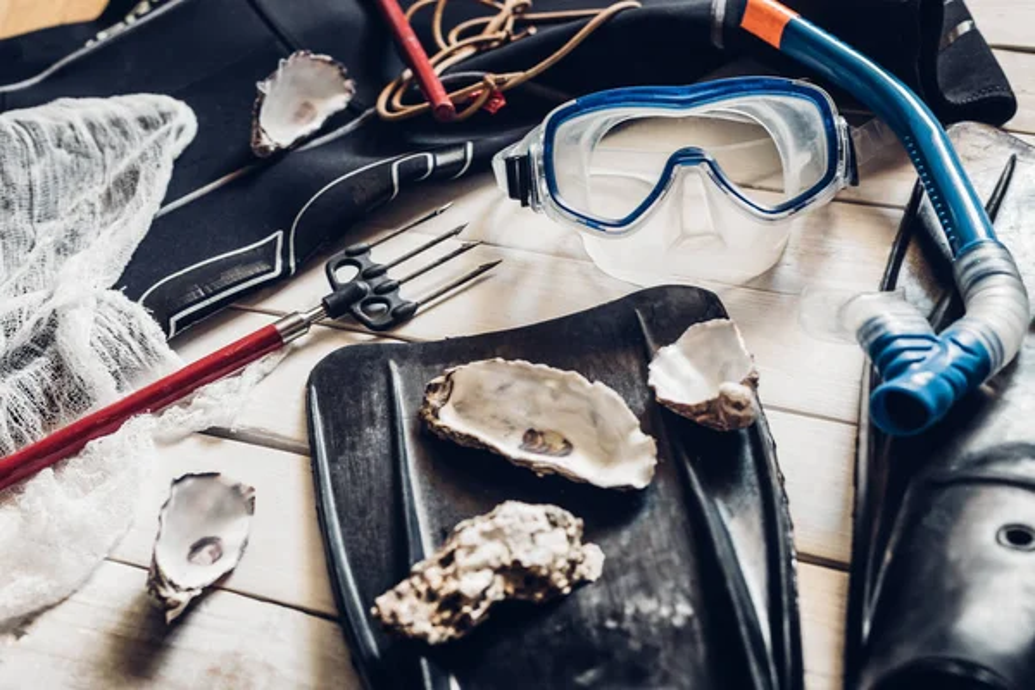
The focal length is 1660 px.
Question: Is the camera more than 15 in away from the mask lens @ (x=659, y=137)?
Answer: yes

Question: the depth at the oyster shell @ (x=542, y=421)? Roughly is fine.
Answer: Somewhere near 73 cm.

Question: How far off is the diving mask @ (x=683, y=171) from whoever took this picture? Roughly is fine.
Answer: It's about 79 cm away.

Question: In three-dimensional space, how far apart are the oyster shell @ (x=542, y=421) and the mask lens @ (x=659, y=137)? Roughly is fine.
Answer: The distance is about 22 cm.

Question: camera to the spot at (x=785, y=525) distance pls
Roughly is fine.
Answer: Maybe 68 cm.

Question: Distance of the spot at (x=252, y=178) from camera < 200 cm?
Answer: yes

